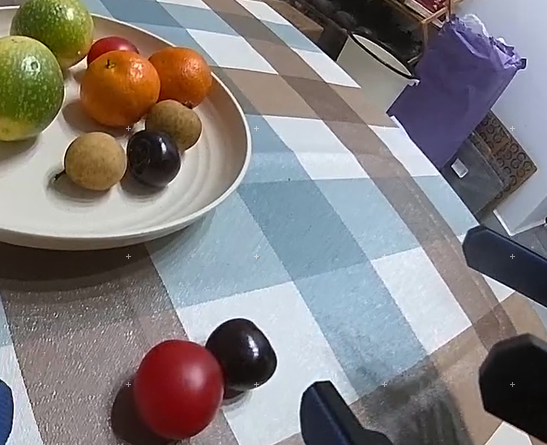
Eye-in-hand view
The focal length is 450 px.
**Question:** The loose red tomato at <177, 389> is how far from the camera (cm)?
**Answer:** 14.4

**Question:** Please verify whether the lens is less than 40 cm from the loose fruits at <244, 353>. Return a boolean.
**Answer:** True

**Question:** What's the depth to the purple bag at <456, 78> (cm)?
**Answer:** 149.3

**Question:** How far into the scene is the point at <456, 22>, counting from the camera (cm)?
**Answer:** 148.6

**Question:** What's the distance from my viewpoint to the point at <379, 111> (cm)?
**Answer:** 52.3

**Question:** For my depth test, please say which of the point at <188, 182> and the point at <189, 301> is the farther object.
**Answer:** point at <188, 182>

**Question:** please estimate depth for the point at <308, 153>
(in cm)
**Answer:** 36.1

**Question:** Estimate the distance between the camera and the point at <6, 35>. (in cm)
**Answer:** 26.2

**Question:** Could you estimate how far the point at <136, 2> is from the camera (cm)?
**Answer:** 43.8

